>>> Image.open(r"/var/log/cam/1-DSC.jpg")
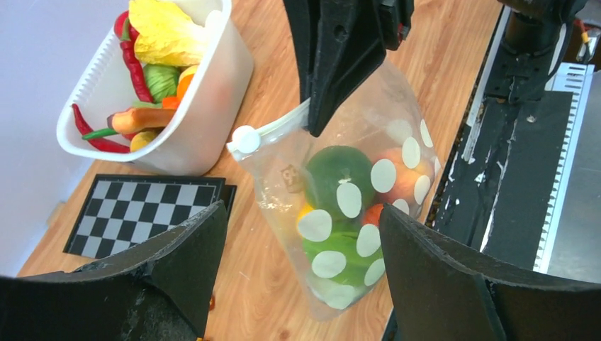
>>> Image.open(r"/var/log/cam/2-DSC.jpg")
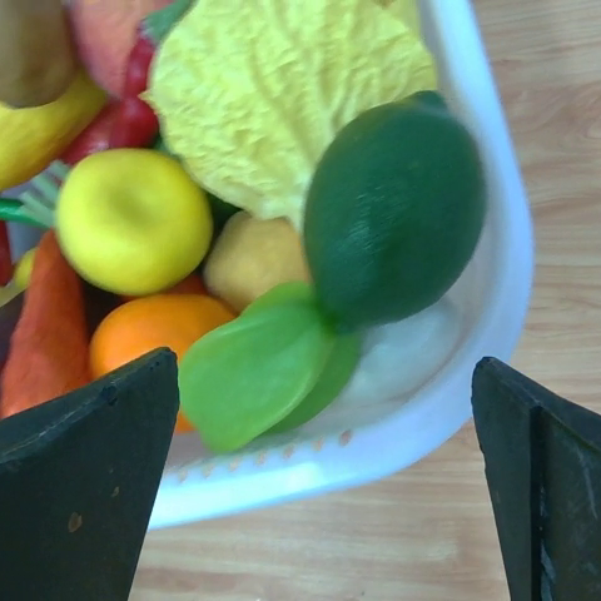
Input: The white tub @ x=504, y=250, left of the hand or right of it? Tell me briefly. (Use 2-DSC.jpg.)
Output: From what I can see, right.
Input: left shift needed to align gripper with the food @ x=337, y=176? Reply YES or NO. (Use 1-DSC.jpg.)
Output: NO
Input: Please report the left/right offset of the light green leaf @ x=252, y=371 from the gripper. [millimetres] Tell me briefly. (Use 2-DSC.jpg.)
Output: Approximately 30 millimetres to the left.
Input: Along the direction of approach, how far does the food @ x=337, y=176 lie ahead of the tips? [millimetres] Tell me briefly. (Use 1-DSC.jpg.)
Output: Approximately 73 millimetres.
